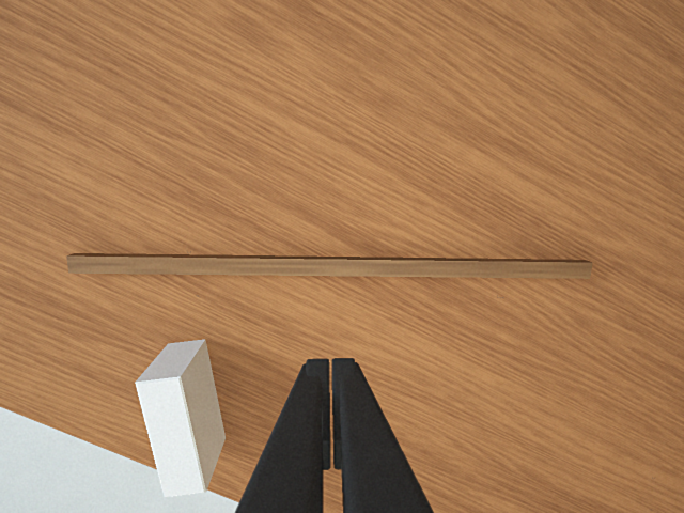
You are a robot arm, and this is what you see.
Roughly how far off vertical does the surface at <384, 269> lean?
90°
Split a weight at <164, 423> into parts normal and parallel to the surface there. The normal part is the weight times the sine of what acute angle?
90°
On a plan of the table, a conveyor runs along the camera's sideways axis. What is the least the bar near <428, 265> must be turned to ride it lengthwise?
1°
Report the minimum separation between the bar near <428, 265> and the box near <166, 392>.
4 centimeters
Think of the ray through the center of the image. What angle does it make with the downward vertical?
13°
